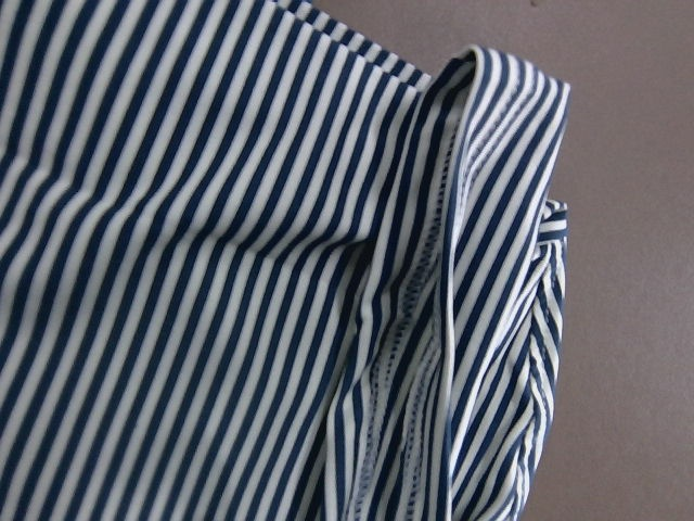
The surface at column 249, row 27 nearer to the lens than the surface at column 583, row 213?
yes
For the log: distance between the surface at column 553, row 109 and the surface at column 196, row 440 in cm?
14.6cm
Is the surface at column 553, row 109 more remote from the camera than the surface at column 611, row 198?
no
